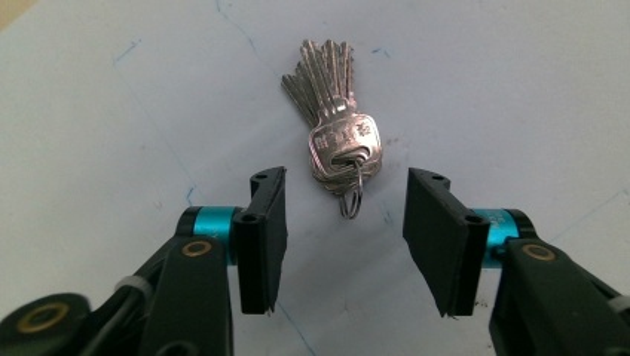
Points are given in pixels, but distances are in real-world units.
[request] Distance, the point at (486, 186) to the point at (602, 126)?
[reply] They're about 4.4 centimetres apart.
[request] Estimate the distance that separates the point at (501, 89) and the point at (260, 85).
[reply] About 9.0 centimetres, straight-line.
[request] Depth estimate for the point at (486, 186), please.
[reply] Around 11.5 centimetres.
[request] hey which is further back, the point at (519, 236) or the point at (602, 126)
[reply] The point at (602, 126), I'd say.
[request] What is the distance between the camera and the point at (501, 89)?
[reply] Roughly 11.6 centimetres from the viewpoint.
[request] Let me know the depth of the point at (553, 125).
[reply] 11.3 centimetres or so.
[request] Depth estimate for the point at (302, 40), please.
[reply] Around 12.6 centimetres.
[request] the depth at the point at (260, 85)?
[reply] Depth: 12.7 centimetres.
